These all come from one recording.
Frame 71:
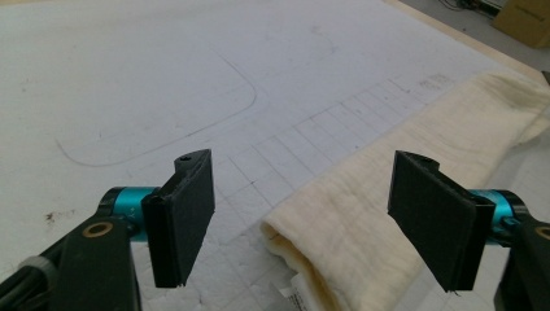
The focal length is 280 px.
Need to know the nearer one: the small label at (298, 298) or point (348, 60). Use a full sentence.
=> When the small label at (298, 298) and point (348, 60) are compared by distance to the camera, the closer is the small label at (298, 298).
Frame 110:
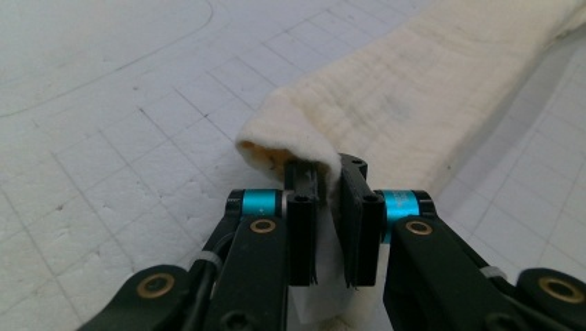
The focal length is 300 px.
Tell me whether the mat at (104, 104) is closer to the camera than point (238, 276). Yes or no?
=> no
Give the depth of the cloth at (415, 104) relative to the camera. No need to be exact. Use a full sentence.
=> Judging by eye, the cloth at (415, 104) is 145 mm from the camera.
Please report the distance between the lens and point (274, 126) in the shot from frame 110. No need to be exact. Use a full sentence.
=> The distance from the camera to point (274, 126) in the shot from frame 110 is 98 mm.
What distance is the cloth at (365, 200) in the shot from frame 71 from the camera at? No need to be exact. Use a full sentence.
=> Seen from the camera, the cloth at (365, 200) in the shot from frame 71 lies at a depth of 163 mm.
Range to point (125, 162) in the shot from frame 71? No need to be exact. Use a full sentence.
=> Point (125, 162) in the shot from frame 71 appears at a camera distance of 172 mm.
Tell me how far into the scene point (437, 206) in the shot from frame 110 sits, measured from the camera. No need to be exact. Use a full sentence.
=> Looking through the camera, point (437, 206) in the shot from frame 110 is about 125 mm away.
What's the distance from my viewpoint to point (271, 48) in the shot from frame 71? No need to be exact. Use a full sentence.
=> The z-distance from the camera to point (271, 48) in the shot from frame 71 is 290 mm.
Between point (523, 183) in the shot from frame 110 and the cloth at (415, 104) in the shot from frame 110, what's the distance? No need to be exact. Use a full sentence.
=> The 3D distance between point (523, 183) in the shot from frame 110 and the cloth at (415, 104) in the shot from frame 110 comes to 60 mm.
